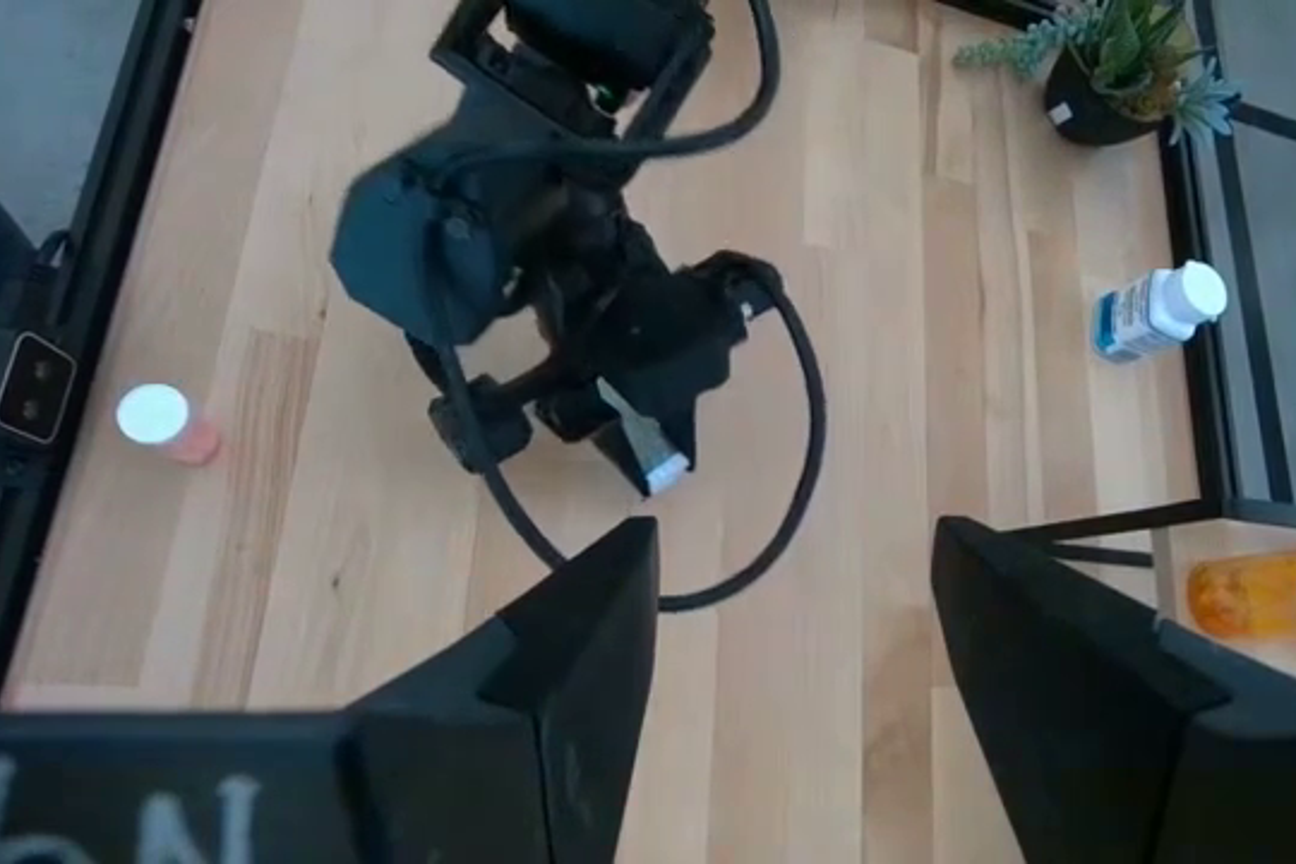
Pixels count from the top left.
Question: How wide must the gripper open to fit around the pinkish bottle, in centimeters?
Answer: 2.5 cm

